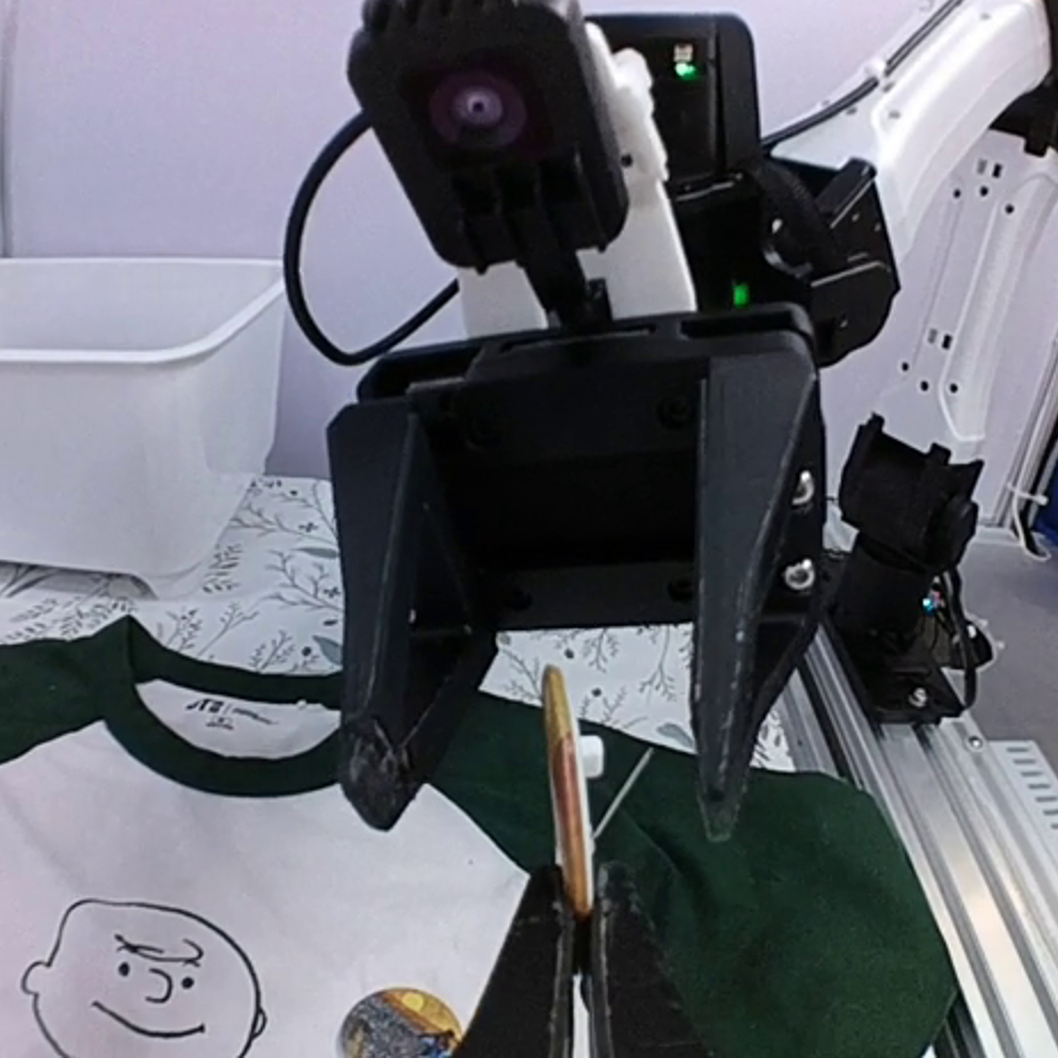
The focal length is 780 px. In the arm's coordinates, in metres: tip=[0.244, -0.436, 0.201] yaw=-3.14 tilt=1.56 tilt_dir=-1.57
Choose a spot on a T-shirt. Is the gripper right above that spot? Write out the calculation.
T-shirt: at (115, 858)
Going straight down, the gripper lands at: (581, 900)
Offset right in the picture ≈ -0.177 m
Offset up in the picture ≈ 0.115 m
Picture right, in the arm's axes = (cos(yaw), sin(yaw)) = (cos(-3.14), sin(-3.14)) = (-1.000, -0.002)
Picture up, in the arm's axes = (-sin(yaw), cos(yaw)) = (0.002, -1.000)
Move = offset right * picture right + offset up * picture up = -0.177 * (-1.000, -0.002) + 0.115 * (0.002, -1.000) = (0.177, -0.115) m
Target = tip + move = (0.244, -0.436) + (0.177, -0.115) = (0.421, -0.551) m
Length of the move = sqrt(0.177^2 + (-0.115)^2) = 0.211 m
Lined up (within 0.02 m)? 0.211 >= 0.02, so no
